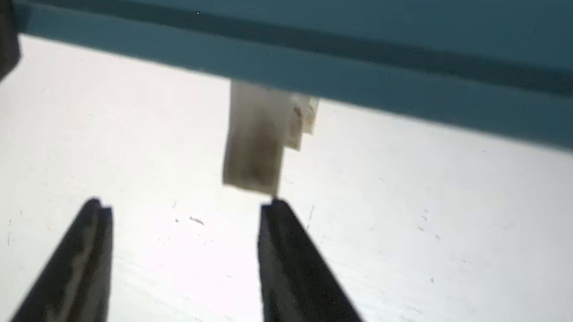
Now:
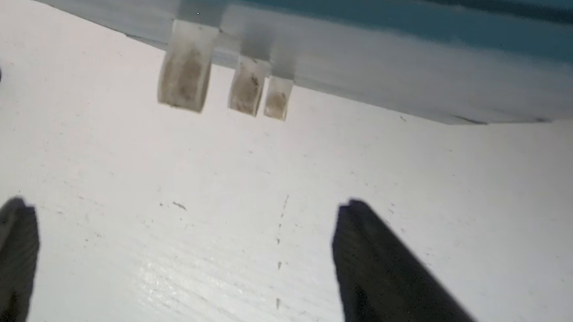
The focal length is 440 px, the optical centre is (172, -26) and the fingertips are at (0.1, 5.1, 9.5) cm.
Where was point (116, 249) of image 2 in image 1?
[131, 269]
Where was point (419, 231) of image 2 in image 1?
[453, 235]
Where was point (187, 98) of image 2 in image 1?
[261, 182]
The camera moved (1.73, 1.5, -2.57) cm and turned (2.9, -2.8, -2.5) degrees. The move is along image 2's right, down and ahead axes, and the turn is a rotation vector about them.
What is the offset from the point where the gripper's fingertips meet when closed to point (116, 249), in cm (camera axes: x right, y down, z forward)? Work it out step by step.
In image 1: (131, 269)
Lens distortion: small
Corrected for the turn = (131, 269) rotated by (-2.9, 2.8, 2.5) degrees = (138, 299)
Shift in y = 299 - 249 = 50 px
Pixels from centre = 299 - (-26) = 325 px
Depth = (focal length × move down - pixels from centre × move ahead) / shift = (440 × 1.5 - 325 × (-2.57)) / 50 = (660 - (-835.25)) / 50 = 1495.25 / 50 = 29.9 cm
Right of the camera ≈ -3.8 cm
Down from the camera ≈ 17.4 cm
From the fingertips = (right, down, depth) - fingertips = (-3.8, 17.4, 29.9) - (0.1, 5.1, 9.5) = (-3.9, 12.3, 20.4) cm
Between the fingers? no
